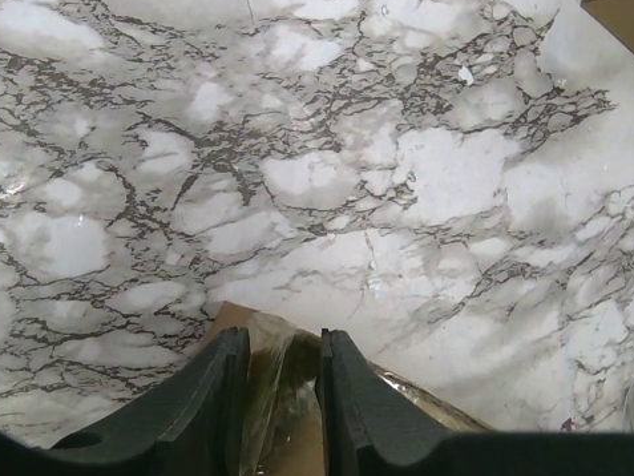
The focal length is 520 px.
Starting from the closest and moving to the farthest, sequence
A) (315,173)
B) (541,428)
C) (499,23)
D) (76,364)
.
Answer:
(76,364) < (315,173) < (499,23) < (541,428)

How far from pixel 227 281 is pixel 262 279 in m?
0.01

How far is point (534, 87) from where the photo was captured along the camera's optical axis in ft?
0.81

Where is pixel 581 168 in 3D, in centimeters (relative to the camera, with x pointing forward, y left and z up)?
(26.3, -13.1, 3.4)

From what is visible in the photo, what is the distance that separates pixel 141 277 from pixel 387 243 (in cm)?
10.2

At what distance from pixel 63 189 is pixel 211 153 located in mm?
52

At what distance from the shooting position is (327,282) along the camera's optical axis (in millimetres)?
216

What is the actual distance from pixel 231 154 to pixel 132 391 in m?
0.10

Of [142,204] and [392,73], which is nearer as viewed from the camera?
[142,204]

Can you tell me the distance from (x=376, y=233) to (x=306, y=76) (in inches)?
2.72

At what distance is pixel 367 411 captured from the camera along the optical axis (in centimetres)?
8.4

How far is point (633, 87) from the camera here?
0.27 meters

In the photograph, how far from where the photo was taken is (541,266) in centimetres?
26.1

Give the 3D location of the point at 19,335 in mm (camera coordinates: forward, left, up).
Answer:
(172, 101, -33)

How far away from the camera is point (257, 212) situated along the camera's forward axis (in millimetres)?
200

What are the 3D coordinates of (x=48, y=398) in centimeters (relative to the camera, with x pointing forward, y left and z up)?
(17.8, 9.5, -5.7)

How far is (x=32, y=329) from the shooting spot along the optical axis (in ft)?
0.57

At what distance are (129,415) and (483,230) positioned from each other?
19.6 centimetres

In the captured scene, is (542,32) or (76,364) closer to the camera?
(76,364)

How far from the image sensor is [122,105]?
178mm

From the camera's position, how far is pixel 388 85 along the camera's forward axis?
21.6 cm

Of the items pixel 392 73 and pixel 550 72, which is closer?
pixel 392 73

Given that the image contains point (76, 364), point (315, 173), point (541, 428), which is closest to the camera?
point (76, 364)
